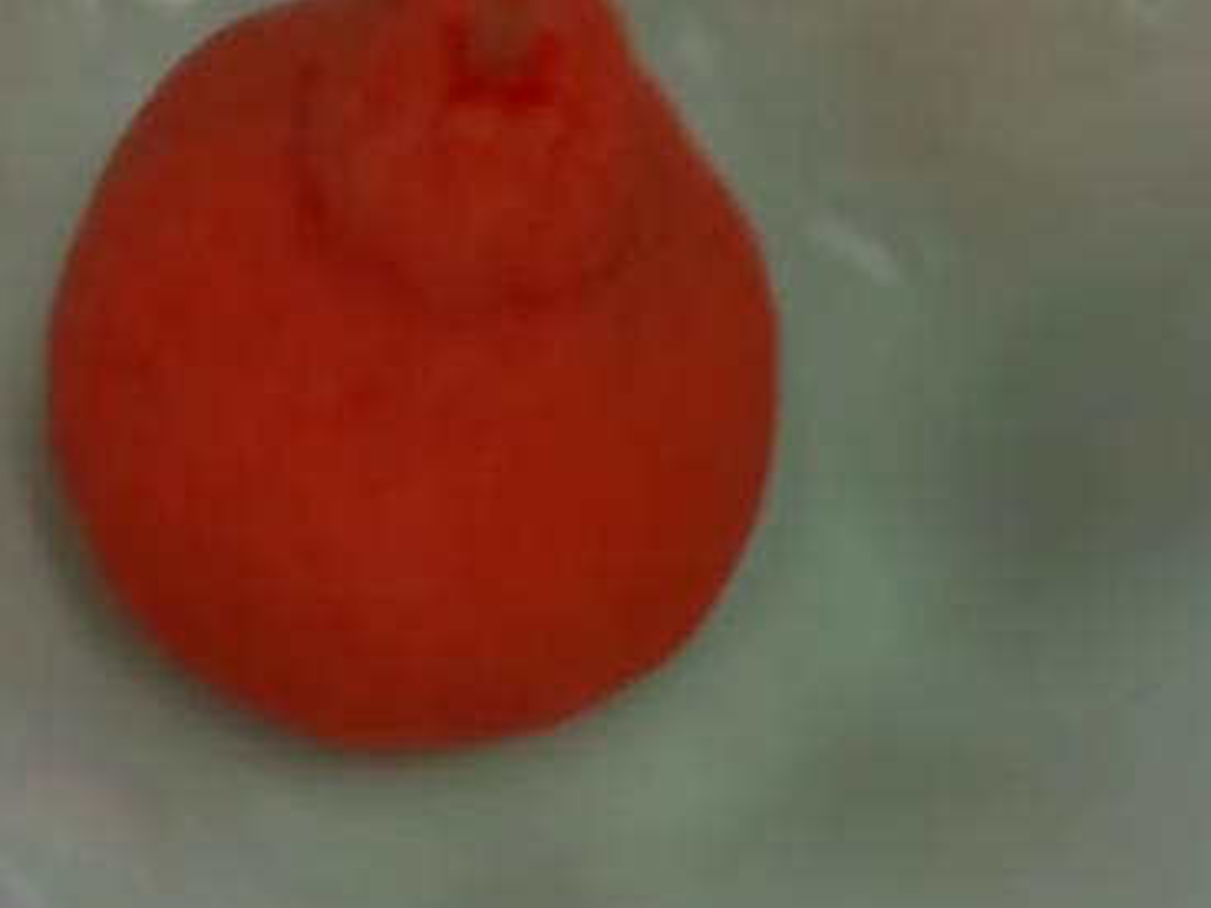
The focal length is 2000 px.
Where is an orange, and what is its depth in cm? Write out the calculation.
Location: (404, 358)
Endpoints: (288, 3), (530, 730)
Span in the image = √((530 - 288)² + (730 - 3)²) = 766 px
Real span ≈ 7.9 cm
Distance = focal length · real span / span in the image = 2000 · 7.9 / 766 = 20.6 cm
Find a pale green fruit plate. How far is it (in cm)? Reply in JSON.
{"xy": [1083, 879], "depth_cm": 21.0}
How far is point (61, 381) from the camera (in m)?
0.207
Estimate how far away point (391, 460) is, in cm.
19.1
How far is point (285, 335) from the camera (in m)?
0.190
